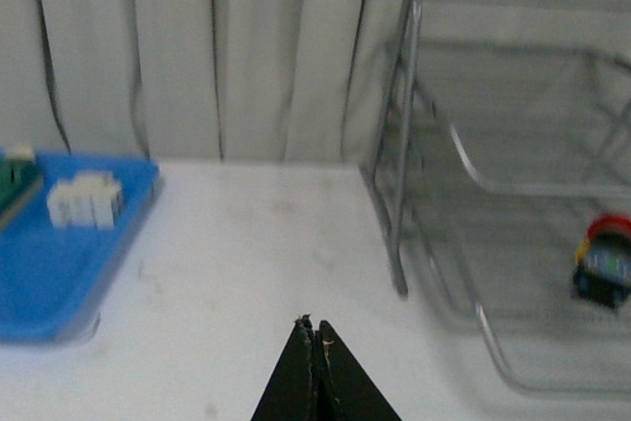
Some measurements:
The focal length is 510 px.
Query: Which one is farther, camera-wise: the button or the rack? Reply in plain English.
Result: The rack is further away.
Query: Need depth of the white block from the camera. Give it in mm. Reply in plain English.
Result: About 556 mm.
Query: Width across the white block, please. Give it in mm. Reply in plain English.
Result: About 83 mm across.
